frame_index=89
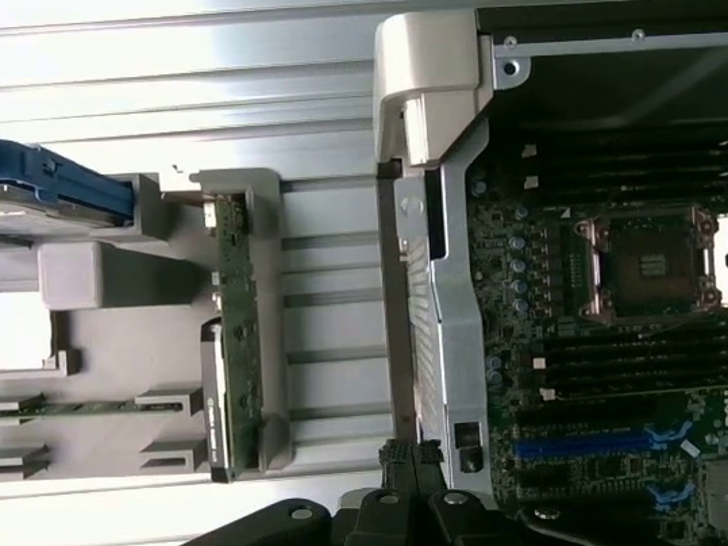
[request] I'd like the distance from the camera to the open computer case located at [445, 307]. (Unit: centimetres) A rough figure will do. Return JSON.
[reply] {"answer_cm": 21}
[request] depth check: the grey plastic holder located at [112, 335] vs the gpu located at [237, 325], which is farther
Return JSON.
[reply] {"answer": "grey plastic holder"}
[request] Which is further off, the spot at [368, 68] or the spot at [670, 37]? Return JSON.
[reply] {"answer": "spot at [368, 68]"}
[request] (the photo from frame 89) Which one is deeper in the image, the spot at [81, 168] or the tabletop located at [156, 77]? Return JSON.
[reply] {"answer": "tabletop located at [156, 77]"}
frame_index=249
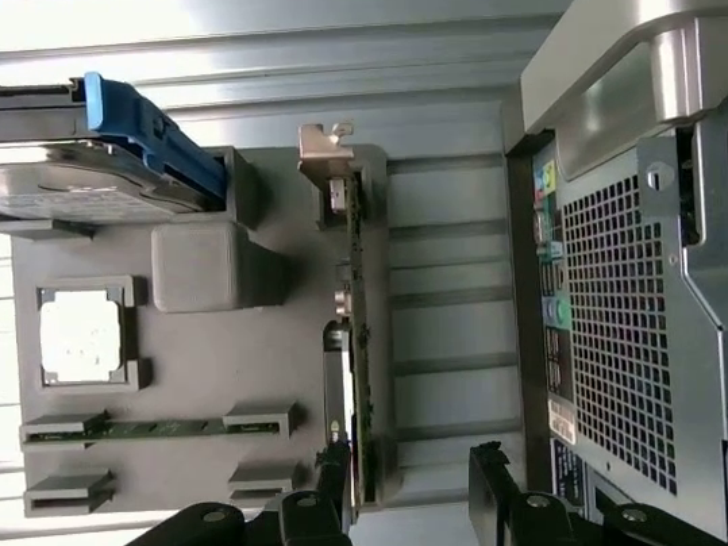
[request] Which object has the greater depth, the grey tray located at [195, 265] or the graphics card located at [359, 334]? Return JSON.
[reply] {"answer": "graphics card"}
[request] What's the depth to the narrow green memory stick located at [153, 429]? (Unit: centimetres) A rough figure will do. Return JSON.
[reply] {"answer_cm": 30}
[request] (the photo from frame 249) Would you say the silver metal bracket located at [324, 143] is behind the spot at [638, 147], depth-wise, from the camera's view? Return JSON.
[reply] {"answer": true}
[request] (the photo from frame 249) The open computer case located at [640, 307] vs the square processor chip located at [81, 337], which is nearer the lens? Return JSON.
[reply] {"answer": "open computer case"}
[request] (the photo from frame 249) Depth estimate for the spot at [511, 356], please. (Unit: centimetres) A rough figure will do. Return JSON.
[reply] {"answer_cm": 31}
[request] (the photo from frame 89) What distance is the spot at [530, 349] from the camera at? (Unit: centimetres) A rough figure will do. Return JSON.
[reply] {"answer_cm": 34}
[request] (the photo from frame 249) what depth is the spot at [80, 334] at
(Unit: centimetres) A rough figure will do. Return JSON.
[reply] {"answer_cm": 30}
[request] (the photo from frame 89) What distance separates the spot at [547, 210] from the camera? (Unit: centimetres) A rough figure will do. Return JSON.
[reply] {"answer_cm": 35}
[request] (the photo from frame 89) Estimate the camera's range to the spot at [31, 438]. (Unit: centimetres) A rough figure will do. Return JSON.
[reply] {"answer_cm": 37}
